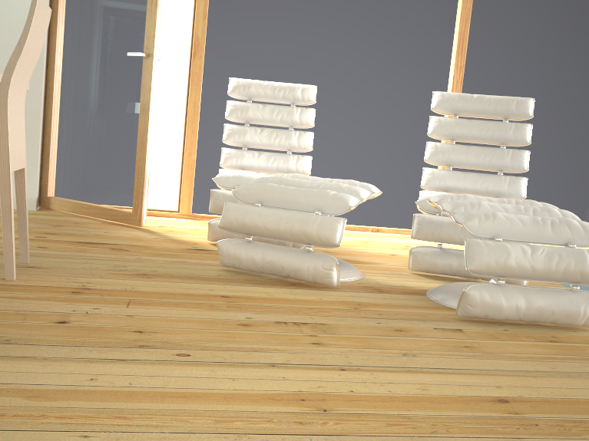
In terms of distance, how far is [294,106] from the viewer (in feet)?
14.3

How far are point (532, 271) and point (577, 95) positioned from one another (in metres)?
3.26

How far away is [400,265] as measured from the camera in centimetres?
360

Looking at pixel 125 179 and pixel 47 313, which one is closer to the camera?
pixel 47 313

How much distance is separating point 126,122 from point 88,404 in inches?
112

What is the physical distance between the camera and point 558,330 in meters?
2.50

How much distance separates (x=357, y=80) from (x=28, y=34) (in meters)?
2.90

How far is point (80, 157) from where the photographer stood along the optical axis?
167 inches

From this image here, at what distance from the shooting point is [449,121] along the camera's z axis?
393 cm

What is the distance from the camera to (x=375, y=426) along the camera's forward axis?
57.3 inches

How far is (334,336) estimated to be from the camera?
2.12m

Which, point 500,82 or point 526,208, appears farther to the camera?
point 500,82

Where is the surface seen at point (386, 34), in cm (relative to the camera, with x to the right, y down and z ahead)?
(65, -132, 485)

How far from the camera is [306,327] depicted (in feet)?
7.19

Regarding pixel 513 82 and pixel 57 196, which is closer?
pixel 57 196

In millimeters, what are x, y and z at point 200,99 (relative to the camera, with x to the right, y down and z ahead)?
(-641, -829, 4625)

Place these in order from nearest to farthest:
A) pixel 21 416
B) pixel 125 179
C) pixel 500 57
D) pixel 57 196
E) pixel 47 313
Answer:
pixel 21 416, pixel 47 313, pixel 125 179, pixel 57 196, pixel 500 57

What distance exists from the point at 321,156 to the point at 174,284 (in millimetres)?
2438

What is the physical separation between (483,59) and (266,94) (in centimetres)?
175

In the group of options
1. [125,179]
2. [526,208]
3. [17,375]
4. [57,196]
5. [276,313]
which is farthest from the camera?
[57,196]

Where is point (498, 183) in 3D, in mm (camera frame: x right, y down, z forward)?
(1121, -203, 3787)

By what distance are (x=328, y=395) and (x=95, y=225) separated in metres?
2.67

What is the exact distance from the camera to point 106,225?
158 inches
